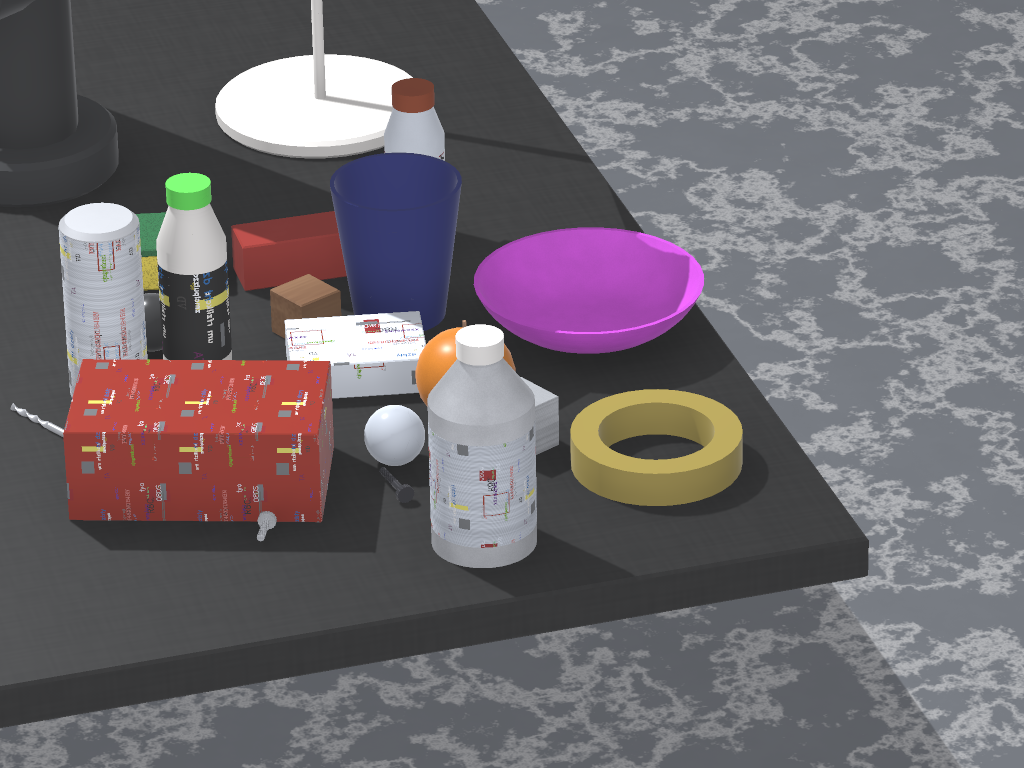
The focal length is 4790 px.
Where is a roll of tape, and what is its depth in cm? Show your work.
Pixel: (656, 475)
Opposite edges: (571, 447), (742, 447)
Apparent span = 742 - 571 = 171 px
Actual span ≈ 11.1 cm
Depth = focal length × actual span / apparent span = 4790 × 11.1 / 171 = 310.9 cm
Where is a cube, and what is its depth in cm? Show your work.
Pixel: (303, 301)
Opposite edges: (271, 316), (337, 289)
Apparent span = √((337 - 271)² + (316 - 289)²) = 71 px
Actual span ≈ 5.0 cm
Depth = focal length × actual span / apparent span = 4790 × 5.0 / 71 = 337.3 cm
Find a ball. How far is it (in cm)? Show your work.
Pixel: (394, 435)
Opposite edges: (373, 456), (415, 414)
Apparent span = √((415 - 373)² + (456 - 414)²) = 59 px
Actual span ≈ 3.9 cm
Depth = focal length × actual span / apparent span = 4790 × 3.9 / 59 = 316.6 cm
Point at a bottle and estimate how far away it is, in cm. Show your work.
Pixel: (193, 274)
Opposite edges: (187, 173), (197, 359)
Apparent span = √((197 - 187)² + (359 - 173)²) = 186 px
Actual span ≈ 12.8 cm
Depth = focal length × actual span / apparent span = 4790 × 12.8 / 186 = 329.6 cm
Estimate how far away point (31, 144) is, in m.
3.48
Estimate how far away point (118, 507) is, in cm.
307.3
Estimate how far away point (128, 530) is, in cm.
306.8
